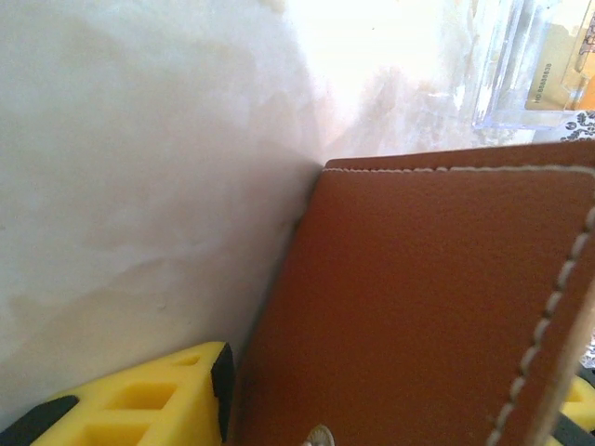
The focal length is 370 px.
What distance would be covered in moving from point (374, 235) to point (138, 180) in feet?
0.15

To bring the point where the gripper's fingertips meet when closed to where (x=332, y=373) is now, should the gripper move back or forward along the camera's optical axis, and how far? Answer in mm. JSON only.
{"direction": "back", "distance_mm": 24}

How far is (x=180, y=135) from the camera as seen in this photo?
6.7 centimetres

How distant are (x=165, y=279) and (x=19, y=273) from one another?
0.03m

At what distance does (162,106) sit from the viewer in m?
0.06

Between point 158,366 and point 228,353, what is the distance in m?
0.02

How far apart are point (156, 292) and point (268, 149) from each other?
0.04 meters

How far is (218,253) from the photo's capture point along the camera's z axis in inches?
3.38

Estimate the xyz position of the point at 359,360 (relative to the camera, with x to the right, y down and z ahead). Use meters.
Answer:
(0.012, 0.024, 0.065)

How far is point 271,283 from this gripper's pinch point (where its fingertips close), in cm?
2.4

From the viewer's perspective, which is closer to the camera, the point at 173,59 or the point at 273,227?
the point at 173,59

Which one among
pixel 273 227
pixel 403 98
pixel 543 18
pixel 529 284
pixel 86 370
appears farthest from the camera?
pixel 543 18

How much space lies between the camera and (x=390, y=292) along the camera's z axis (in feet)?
0.21

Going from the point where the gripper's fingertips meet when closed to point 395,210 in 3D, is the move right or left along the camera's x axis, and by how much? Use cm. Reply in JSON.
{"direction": "right", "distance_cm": 1.9}

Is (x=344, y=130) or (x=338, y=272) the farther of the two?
(x=344, y=130)

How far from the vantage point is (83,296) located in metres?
0.06

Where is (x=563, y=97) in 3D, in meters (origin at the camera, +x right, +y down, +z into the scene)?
(0.180, -0.085, 0.239)

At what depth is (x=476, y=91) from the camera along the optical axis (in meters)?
0.22

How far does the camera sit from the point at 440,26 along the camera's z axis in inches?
5.73

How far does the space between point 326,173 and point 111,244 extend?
6.0cm

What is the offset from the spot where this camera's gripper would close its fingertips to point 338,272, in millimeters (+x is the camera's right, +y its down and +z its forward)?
(9, -24, -14)

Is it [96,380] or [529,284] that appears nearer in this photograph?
[529,284]

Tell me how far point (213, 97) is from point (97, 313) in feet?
0.15

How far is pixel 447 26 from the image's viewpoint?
5.98 inches

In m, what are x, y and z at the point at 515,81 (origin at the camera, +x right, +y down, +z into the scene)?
(0.151, -0.098, 0.244)

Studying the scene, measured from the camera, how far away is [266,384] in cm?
8.7

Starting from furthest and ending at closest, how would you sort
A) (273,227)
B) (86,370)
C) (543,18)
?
(543,18), (273,227), (86,370)
